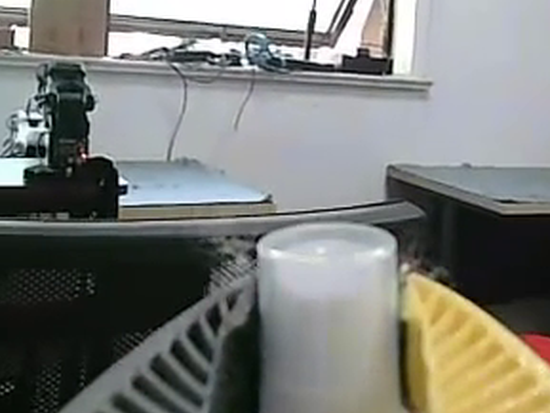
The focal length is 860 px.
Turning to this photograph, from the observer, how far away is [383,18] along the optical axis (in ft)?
7.807

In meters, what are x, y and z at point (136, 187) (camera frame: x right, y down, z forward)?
(-0.281, -0.041, 1.790)

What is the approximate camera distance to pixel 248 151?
226.0 cm

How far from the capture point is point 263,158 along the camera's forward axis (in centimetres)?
227.4

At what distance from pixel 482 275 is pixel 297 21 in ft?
2.754

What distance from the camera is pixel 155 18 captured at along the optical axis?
2181 millimetres

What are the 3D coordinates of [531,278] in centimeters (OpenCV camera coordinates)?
(69.5, 19.8, 230.5)

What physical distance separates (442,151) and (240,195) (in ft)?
2.906

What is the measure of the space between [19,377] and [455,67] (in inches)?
77.22

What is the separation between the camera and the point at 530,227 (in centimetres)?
227.0

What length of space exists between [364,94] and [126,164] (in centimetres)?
66.7

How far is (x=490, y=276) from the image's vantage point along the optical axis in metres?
2.260

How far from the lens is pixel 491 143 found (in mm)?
2458

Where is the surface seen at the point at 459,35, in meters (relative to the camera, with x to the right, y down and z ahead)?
(0.522, -0.484, 2.372)

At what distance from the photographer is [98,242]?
0.590 meters

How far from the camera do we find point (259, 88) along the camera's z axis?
2234 mm
